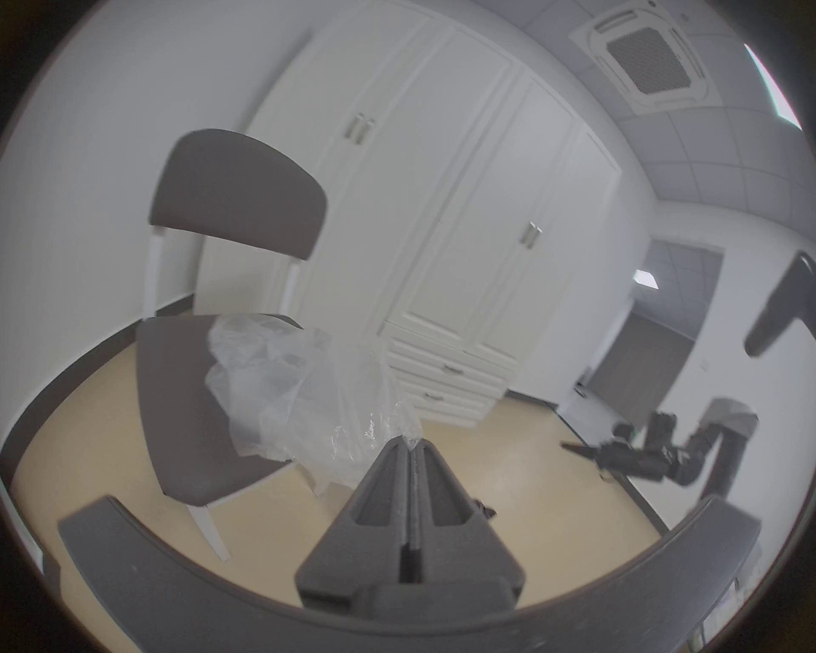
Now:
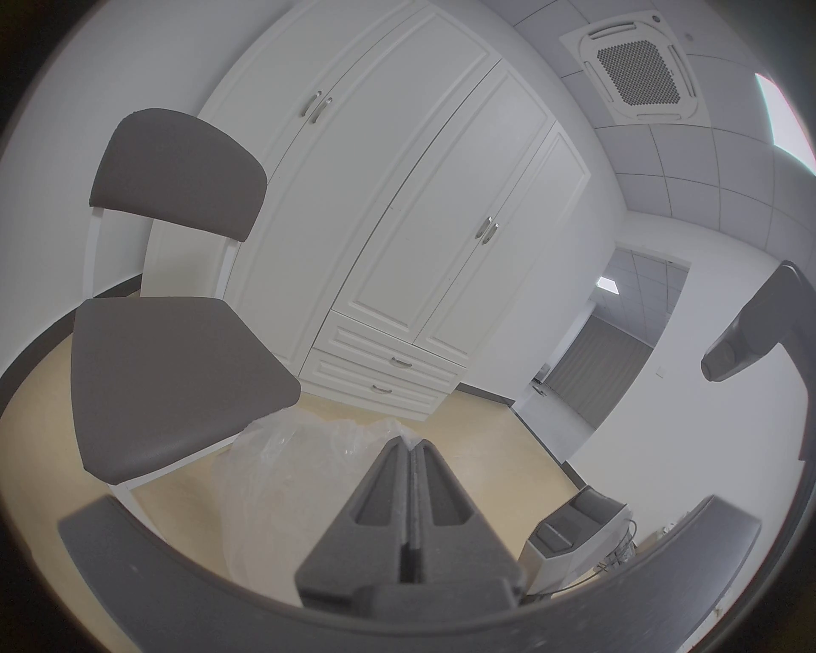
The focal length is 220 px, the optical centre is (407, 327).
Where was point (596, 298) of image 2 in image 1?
[634, 294]
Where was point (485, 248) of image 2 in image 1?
[530, 254]
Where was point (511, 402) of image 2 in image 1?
[555, 406]
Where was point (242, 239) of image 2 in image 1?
[305, 257]
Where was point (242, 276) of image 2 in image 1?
[298, 293]
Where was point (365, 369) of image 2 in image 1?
[418, 378]
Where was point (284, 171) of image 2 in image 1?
[334, 191]
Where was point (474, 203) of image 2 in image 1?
[516, 210]
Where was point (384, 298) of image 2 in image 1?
[437, 308]
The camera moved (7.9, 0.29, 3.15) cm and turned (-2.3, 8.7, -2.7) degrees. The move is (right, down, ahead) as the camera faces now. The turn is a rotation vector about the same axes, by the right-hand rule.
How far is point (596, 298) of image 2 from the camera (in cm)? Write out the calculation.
In image 1: (634, 294)
Lens distortion: too large to triangulate
Depth ≈ 469.1 cm
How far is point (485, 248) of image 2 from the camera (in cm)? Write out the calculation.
In image 1: (530, 254)
Lens distortion: too large to triangulate
Depth ≈ 89.9 cm
